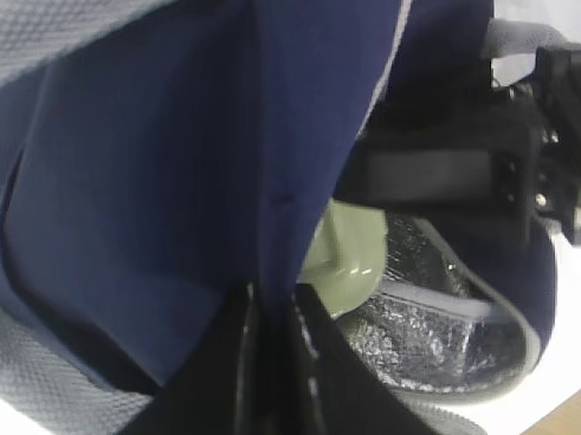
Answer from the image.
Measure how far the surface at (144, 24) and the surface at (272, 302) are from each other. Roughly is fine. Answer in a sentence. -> Measured point to point, the surface at (144, 24) and the surface at (272, 302) are 6 cm apart.
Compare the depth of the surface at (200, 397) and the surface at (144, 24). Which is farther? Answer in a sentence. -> Depth comparison of the surface at (200, 397) and the surface at (144, 24): the farther is the surface at (144, 24).
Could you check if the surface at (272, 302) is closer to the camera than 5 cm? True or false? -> false
